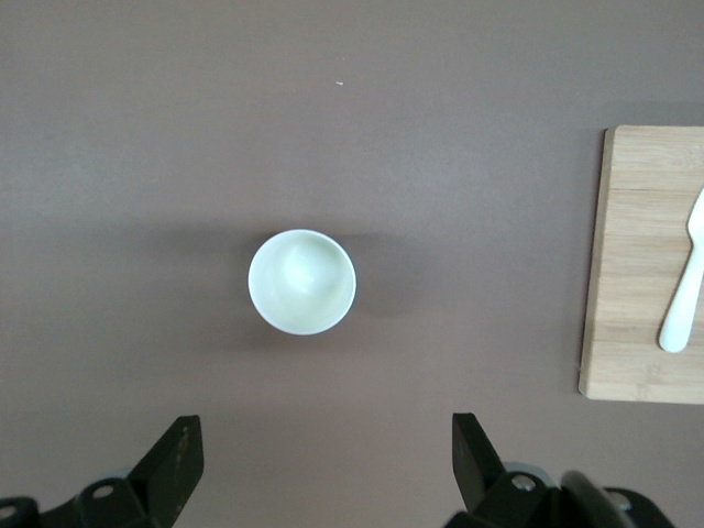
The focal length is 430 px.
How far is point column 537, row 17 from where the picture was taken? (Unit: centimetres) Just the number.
34.8

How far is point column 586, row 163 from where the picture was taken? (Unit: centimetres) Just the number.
36.3

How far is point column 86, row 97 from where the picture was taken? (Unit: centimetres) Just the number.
36.6

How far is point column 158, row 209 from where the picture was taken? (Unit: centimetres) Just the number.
37.8

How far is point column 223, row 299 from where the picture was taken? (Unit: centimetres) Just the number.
38.7

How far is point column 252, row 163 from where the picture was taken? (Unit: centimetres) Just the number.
37.1

